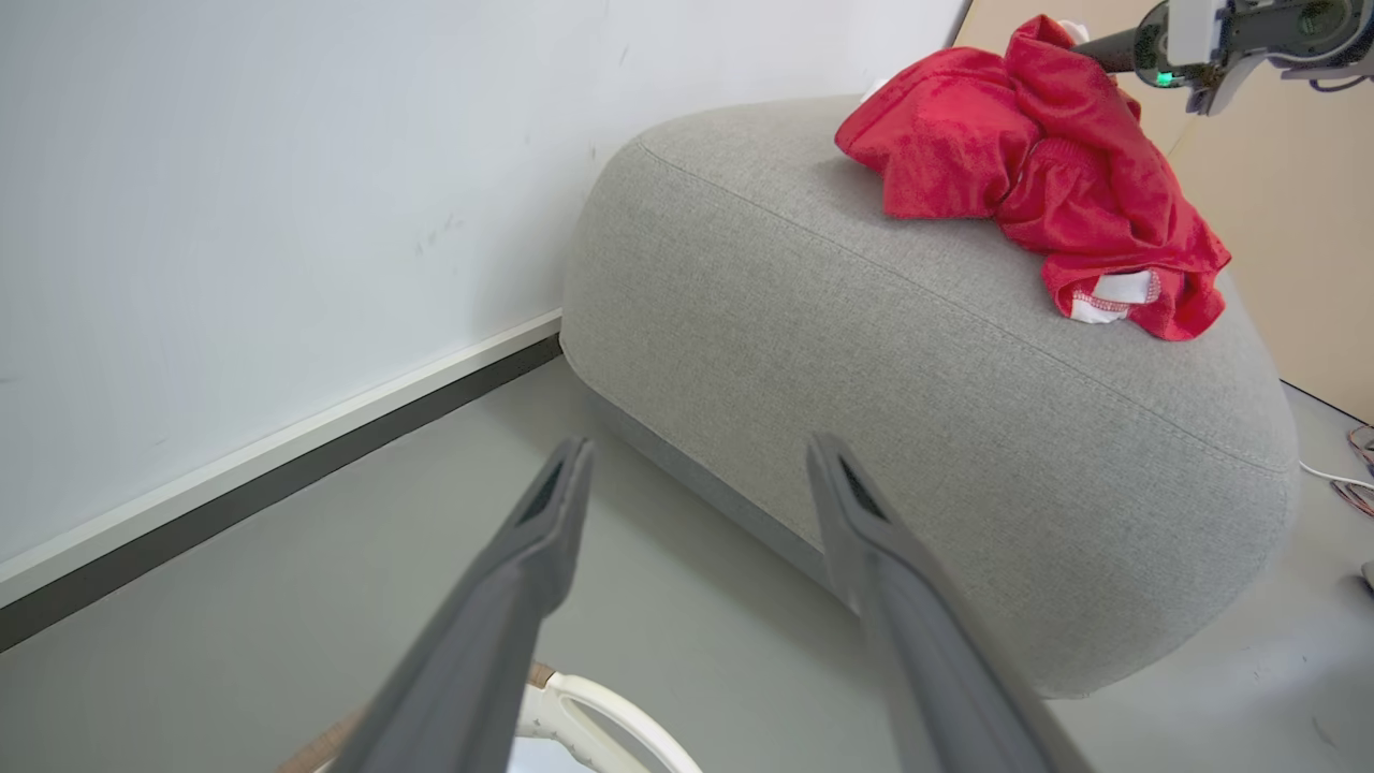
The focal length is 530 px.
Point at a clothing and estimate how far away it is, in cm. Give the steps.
Position in the image: (1031, 184)
Edges: (937, 52), (1124, 319)
Apparent size = sqrt((1124 - 937)**2 + (319 - 52)**2) = 326 px
Real size ~ 20.3 cm
Distance from the camera = focal length * real size / apparent size = 530 * 20.3 / 326 = 33.0 cm
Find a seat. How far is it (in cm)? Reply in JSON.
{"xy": [860, 354], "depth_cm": 34.4}
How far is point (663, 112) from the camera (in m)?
0.613
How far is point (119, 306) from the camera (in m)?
0.301
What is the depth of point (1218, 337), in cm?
32.5
